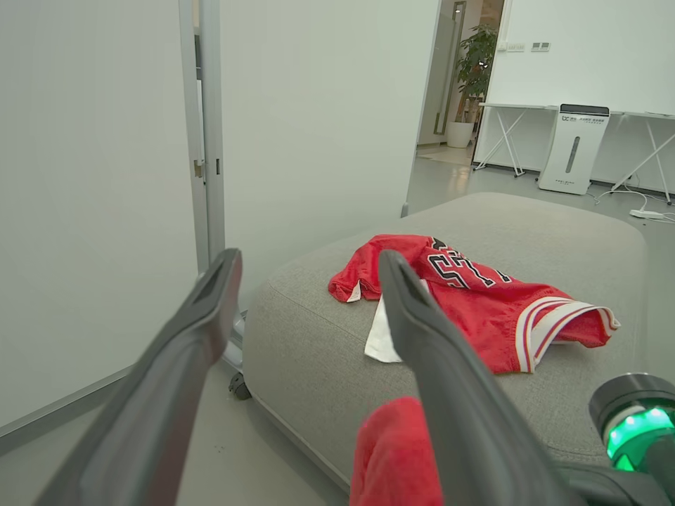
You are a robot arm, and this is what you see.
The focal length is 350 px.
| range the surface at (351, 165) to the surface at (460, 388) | 109.9 centimeters. |
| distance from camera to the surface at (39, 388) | 56.6 centimeters. |
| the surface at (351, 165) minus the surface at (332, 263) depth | 50.1 centimeters. |
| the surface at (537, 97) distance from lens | 340.1 centimeters. |
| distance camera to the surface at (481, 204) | 102.6 centimeters. |
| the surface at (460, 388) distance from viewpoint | 6.6 centimeters. |
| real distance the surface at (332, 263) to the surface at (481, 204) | 60.3 centimeters. |
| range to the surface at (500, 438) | 5.8 centimeters. |
